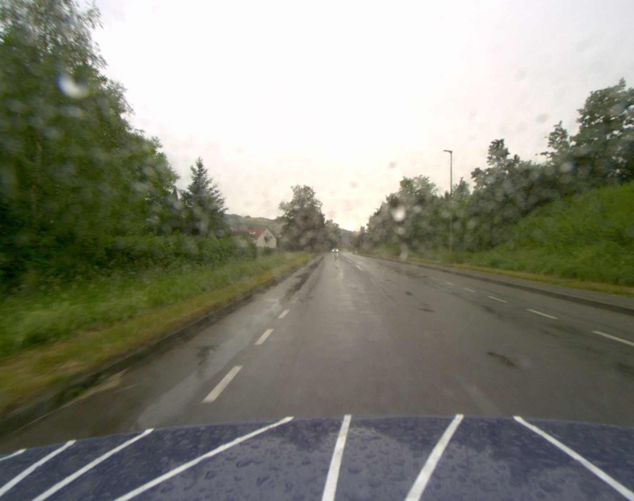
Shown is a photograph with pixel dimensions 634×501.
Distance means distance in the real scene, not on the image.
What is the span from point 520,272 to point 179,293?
13529mm

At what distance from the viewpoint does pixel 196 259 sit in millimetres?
17433

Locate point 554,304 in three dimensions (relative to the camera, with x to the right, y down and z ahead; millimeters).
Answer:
(6212, 1403, 8056)

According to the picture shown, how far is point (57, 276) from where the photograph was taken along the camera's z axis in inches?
390

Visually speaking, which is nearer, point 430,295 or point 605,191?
point 430,295

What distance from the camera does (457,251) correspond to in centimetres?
2532

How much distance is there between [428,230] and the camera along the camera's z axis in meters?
34.5

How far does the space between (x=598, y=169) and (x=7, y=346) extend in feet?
96.6

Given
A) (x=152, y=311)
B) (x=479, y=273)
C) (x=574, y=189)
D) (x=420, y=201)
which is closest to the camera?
(x=152, y=311)

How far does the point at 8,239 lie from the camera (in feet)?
28.0

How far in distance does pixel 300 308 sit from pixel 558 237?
13699mm

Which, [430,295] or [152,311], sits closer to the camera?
[152,311]

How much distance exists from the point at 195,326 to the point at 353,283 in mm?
8548

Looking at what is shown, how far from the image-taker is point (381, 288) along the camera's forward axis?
1241 centimetres

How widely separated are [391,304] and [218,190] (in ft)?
63.0

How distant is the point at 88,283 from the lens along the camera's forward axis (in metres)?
11.2

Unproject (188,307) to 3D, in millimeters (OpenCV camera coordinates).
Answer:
(-2920, 1328, 8005)

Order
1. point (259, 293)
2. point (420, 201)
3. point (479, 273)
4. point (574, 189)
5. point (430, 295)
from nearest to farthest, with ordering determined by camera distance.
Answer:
point (430, 295)
point (259, 293)
point (479, 273)
point (574, 189)
point (420, 201)

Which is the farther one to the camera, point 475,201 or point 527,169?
point 475,201

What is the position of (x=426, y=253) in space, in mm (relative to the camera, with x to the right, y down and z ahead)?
(10695, 287, 30981)

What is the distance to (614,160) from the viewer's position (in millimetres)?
22189

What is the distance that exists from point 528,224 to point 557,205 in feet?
7.18

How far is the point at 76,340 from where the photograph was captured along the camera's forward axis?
17.6ft
